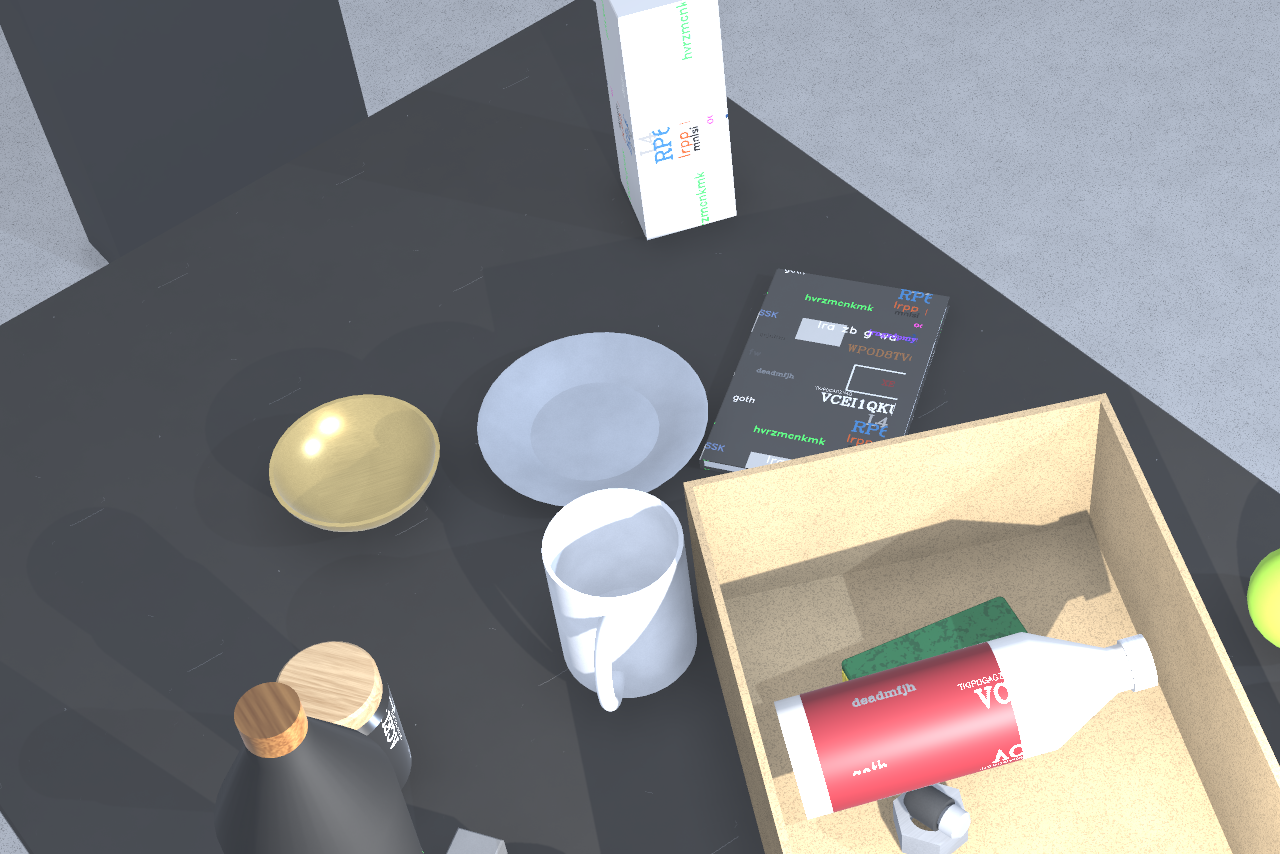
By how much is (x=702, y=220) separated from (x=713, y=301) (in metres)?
0.080

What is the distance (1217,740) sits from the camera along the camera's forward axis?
1162 mm

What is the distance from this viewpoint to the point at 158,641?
4.450ft

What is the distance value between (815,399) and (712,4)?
27.6 cm

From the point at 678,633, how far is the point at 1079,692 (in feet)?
0.821

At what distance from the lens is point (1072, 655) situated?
1.155 metres

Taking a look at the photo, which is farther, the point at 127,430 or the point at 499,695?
the point at 127,430

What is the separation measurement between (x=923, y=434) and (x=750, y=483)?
10.7 cm

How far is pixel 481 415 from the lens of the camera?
4.703ft

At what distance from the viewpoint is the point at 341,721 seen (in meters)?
1.184

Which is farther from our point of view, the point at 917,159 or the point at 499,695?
the point at 917,159

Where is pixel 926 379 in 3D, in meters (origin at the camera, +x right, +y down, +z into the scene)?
(0.197, -0.033, 1.439)

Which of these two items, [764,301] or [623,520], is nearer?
[623,520]

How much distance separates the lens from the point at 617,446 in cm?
142.2

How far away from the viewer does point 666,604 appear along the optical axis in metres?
1.239

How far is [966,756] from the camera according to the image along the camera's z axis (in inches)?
45.09

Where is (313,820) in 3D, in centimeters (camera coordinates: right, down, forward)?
(-14.9, 17.9, 95.3)
